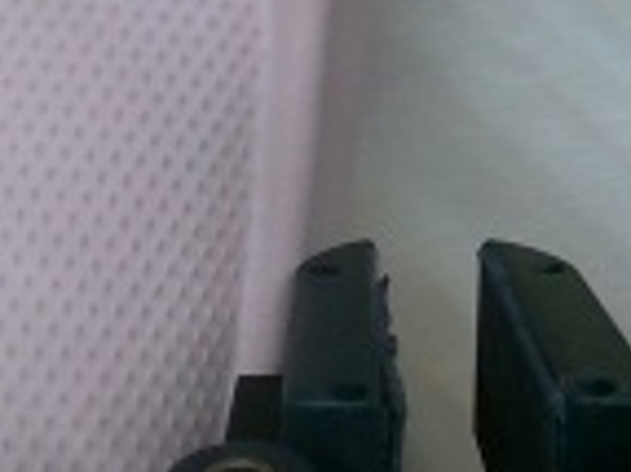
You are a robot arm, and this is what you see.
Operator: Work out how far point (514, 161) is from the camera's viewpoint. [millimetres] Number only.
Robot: 131
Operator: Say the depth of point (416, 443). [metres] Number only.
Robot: 0.126
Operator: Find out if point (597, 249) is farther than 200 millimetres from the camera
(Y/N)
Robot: N
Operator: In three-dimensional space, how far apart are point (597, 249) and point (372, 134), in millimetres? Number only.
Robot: 36
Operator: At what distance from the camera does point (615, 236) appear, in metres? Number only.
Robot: 0.132
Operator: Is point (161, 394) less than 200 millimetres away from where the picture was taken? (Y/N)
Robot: Y
